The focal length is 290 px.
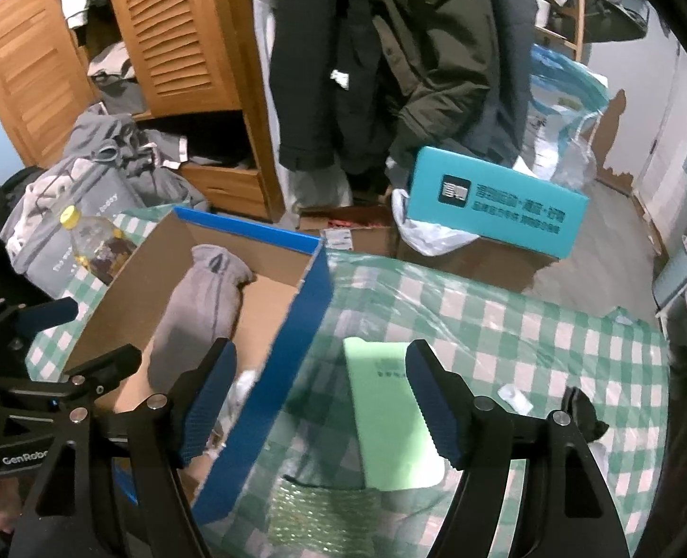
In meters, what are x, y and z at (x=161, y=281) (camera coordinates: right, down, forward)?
(-0.250, 0.006, 0.348)

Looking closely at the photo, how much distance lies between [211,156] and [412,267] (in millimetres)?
914

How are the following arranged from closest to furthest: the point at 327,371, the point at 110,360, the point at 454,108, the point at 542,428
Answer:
1. the point at 542,428
2. the point at 110,360
3. the point at 327,371
4. the point at 454,108

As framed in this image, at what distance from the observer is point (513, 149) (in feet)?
1.327

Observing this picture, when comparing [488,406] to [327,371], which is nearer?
[488,406]

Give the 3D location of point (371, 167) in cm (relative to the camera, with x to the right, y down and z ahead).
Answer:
(6.0, -22.5, 56.4)

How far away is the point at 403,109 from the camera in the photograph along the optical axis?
44.8 centimetres

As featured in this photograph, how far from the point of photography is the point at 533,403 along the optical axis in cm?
28.8

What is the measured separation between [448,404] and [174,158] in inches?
42.37

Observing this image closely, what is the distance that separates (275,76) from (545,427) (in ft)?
2.005

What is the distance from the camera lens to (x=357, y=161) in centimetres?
55.0

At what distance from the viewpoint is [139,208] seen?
0.534 m

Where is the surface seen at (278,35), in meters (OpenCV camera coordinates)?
(-0.110, -0.451, 0.391)

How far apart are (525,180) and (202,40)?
741 mm

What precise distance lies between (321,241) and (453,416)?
225 millimetres

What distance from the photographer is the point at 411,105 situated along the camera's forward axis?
0.419m

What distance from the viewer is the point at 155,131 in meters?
0.785

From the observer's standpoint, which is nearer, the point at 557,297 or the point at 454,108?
the point at 454,108

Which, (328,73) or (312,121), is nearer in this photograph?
(328,73)

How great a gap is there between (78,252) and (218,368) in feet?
1.187

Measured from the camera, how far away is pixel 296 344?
28.4 centimetres

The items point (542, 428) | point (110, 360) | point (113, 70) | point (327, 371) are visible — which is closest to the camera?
point (542, 428)

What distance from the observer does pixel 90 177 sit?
425 millimetres
